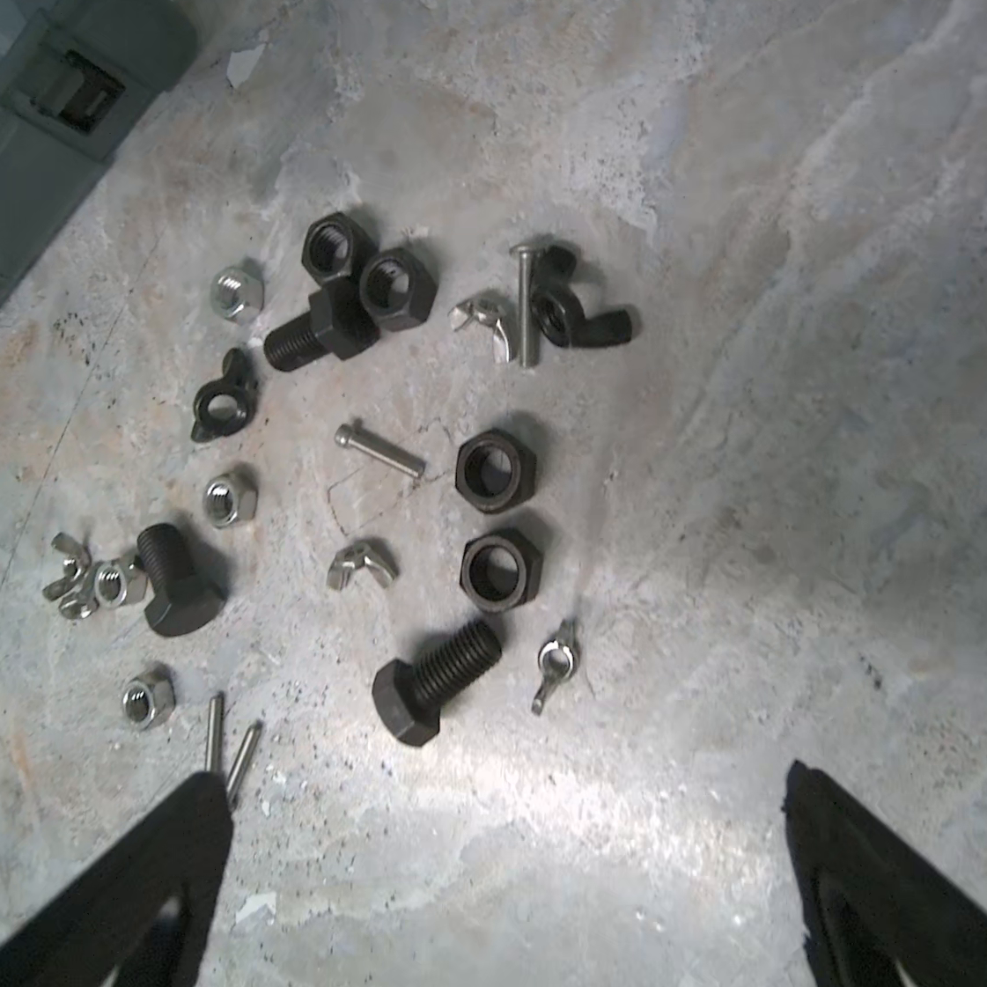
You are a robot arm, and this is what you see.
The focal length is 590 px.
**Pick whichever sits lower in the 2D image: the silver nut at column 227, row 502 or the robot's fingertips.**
the robot's fingertips

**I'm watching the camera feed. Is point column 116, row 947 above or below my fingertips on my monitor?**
below

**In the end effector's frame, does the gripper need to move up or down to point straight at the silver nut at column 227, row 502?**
down

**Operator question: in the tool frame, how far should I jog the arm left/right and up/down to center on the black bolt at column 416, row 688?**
left 2.5 cm, down 5.7 cm

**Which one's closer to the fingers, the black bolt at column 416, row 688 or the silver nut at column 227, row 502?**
black bolt

